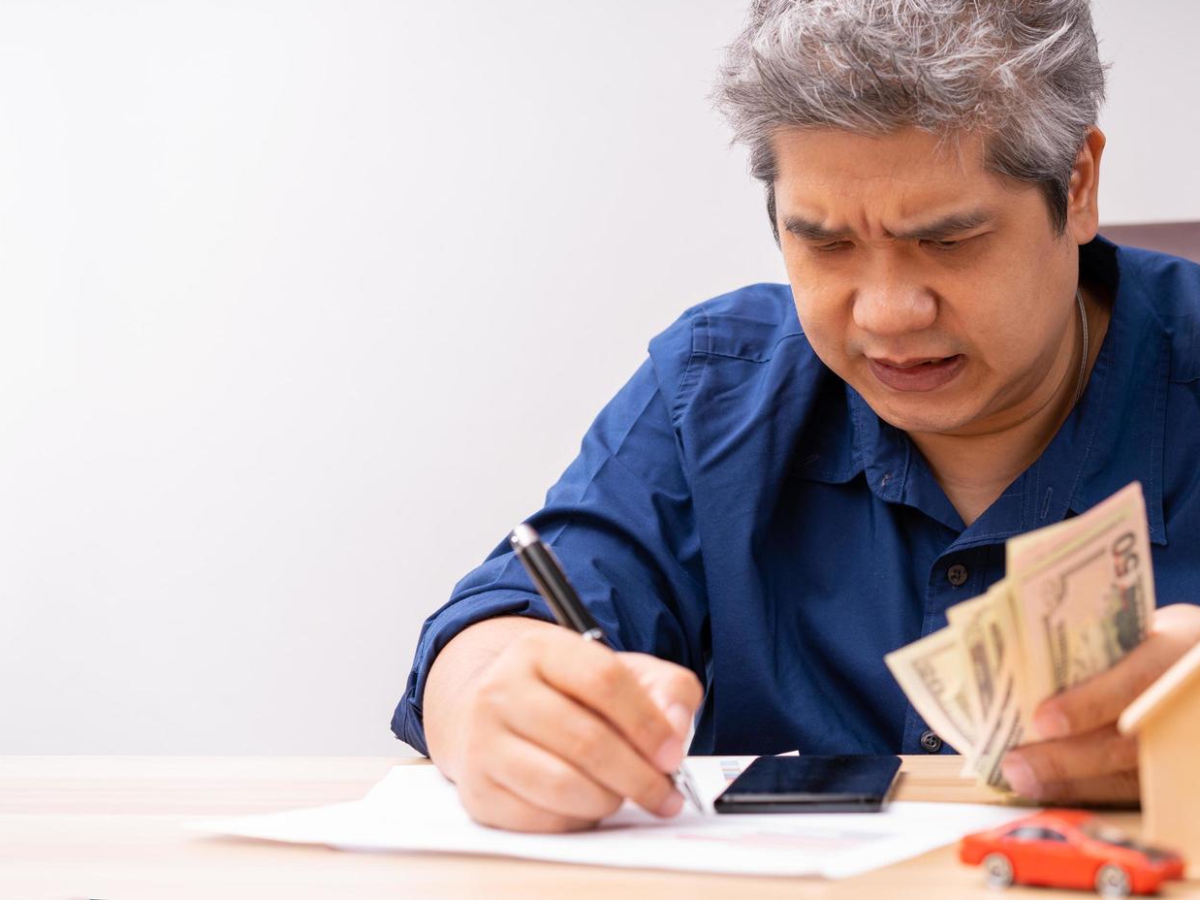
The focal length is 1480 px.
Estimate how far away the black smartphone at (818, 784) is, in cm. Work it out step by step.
Edges: (729, 784), (895, 784)
Actual span parallel to the image plane: about 9.5 cm
Span in pixels = 895 - 729 = 166 px
Depth = focal length * actual span / span in pixels = 1480 * 9.5 / 166 = 84.7 cm
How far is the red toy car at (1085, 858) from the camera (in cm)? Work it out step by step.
Edges: (959, 841), (1186, 864)
Actual span parallel to the image plane: about 9.8 cm
Span in pixels = sqrt((1186 - 959)^2 + (864 - 841)^2) = 228 px
Depth = focal length * actual span / span in pixels = 1480 * 9.8 / 228 = 63.6 cm
